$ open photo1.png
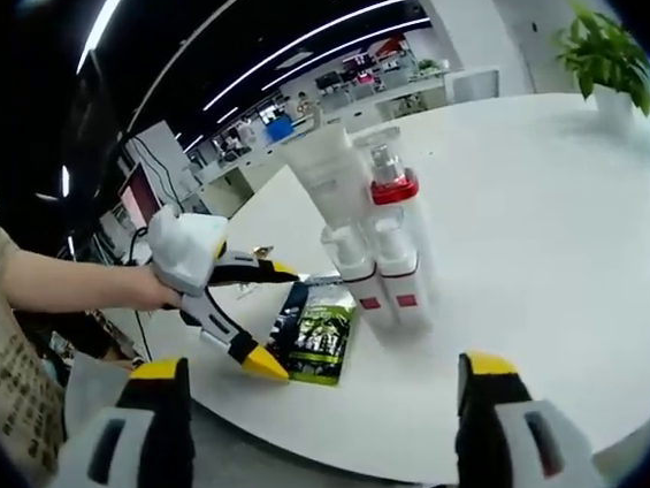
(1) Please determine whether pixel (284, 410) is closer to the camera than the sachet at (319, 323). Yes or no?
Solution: Yes
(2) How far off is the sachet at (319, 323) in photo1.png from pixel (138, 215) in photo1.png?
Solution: They're about 84.1 centimeters apart.
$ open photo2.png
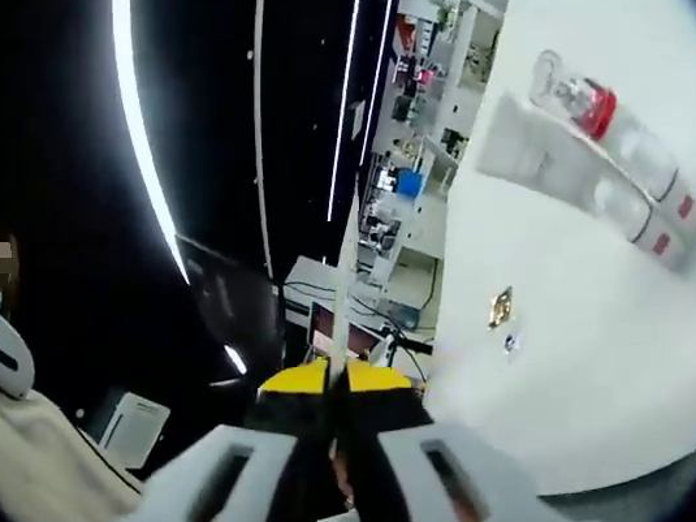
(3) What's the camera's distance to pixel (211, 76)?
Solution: About 182.4 centimeters from the camera.
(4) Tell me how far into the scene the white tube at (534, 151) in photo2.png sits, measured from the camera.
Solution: Looks like 13.7 centimeters.
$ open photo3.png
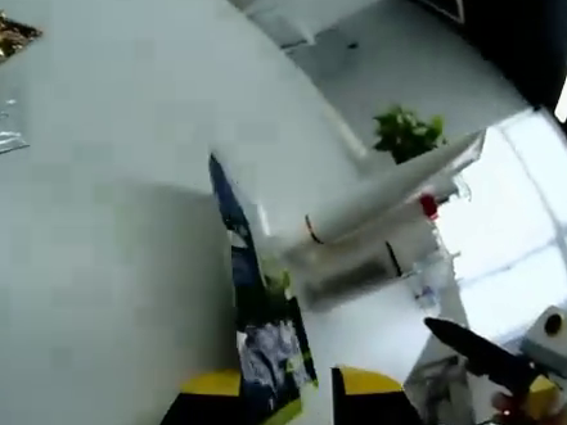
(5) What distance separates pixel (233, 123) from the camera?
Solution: Somewhere near 27.5 centimeters.
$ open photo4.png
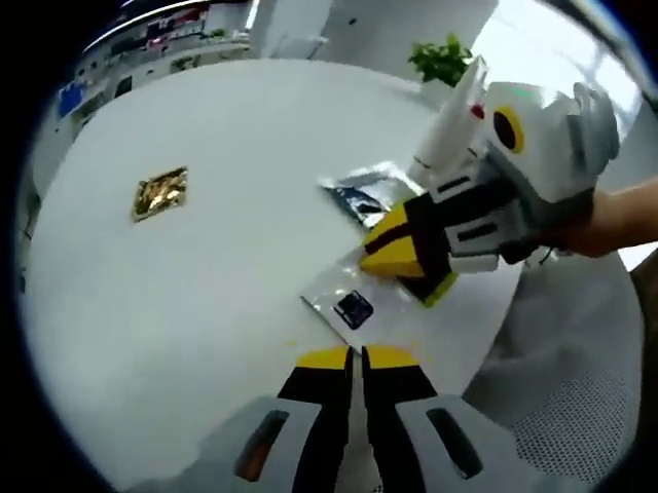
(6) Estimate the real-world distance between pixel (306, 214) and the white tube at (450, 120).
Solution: Approximately 18.1 centimeters.
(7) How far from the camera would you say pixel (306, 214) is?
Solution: Looks like 18.5 centimeters.
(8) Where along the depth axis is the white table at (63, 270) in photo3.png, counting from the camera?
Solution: Depth: 8.2 centimeters.
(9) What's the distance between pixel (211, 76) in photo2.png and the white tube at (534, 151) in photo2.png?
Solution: It comes to 268.1 centimeters.
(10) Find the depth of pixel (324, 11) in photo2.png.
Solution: Somewhere near 262.2 centimeters.
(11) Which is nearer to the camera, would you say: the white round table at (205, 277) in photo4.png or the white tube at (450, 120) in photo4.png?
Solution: Going with the white round table.
